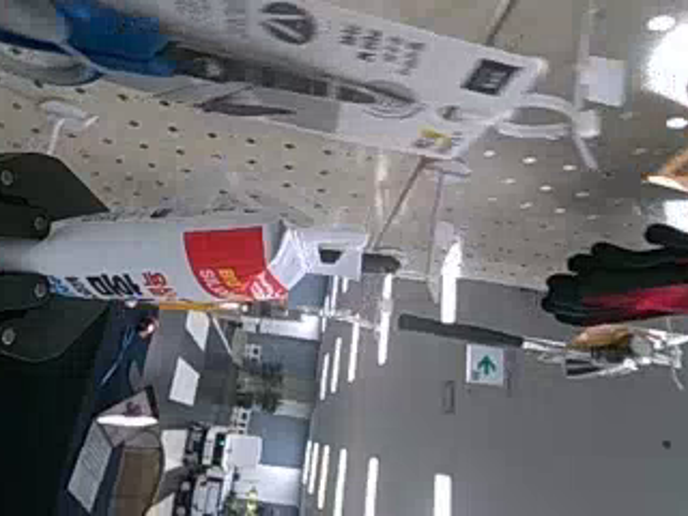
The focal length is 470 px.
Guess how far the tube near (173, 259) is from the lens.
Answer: It's roughly 101 mm from the lens.
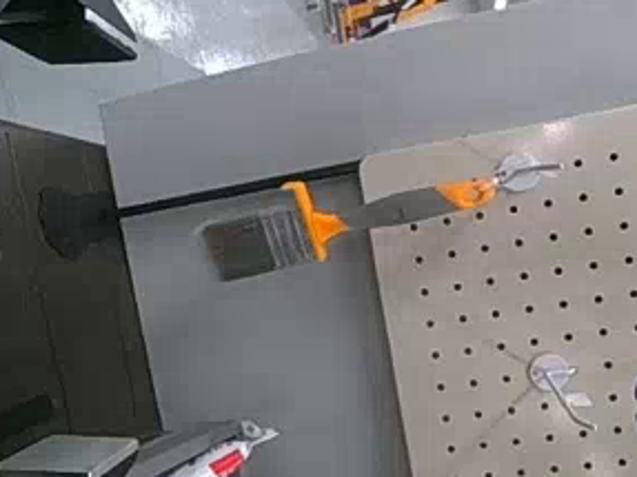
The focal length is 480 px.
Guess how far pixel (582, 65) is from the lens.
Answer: It's roughly 401 mm from the lens.
